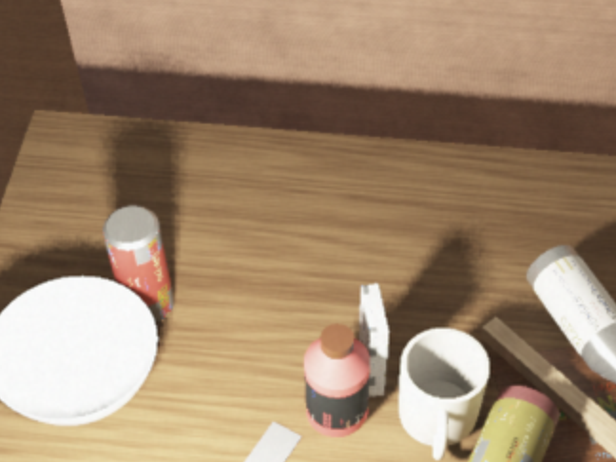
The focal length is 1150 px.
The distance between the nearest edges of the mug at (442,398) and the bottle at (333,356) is 0.03 metres.
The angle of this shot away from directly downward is 39 deg.
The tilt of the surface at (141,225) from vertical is 89 deg.
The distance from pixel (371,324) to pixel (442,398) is 0.14 metres.
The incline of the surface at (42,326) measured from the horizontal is 59 deg.
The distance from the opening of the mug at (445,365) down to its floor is 0.08 metres.
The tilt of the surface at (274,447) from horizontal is 0 deg.
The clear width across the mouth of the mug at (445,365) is 0.07 metres.
